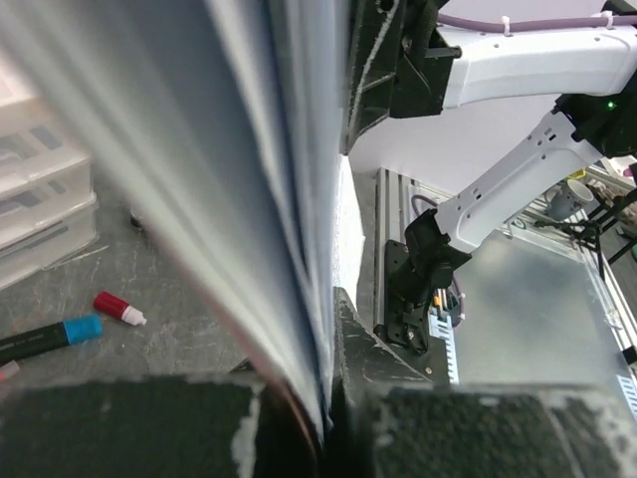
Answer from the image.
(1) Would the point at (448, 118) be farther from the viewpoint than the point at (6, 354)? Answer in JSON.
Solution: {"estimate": true}
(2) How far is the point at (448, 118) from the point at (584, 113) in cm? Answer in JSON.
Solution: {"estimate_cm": 38.4}
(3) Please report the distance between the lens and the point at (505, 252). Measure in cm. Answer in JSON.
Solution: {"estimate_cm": 85.7}
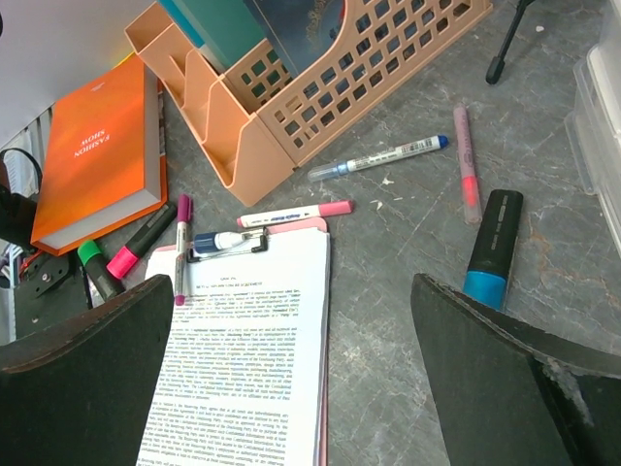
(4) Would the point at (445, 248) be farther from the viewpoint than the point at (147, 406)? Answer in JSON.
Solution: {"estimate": true}
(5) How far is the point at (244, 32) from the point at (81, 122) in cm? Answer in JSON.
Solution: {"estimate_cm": 31.2}
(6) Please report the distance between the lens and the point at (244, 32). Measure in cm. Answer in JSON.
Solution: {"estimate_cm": 41.5}
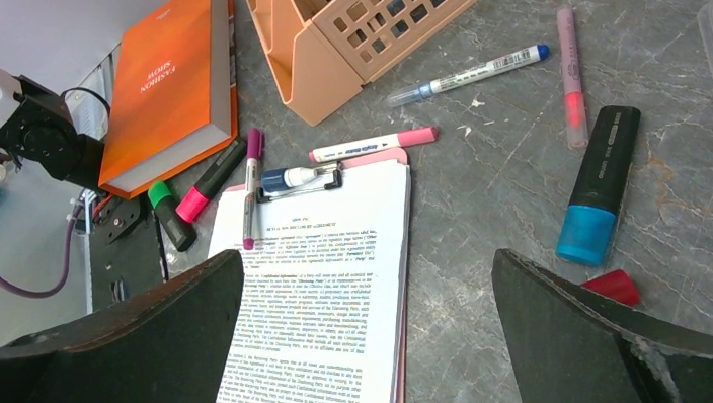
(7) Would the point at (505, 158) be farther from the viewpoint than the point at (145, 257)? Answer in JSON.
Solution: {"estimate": false}
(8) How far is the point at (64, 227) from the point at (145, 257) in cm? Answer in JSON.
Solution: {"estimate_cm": 21.7}
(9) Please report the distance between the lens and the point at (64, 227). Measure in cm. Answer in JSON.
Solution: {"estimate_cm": 62.7}
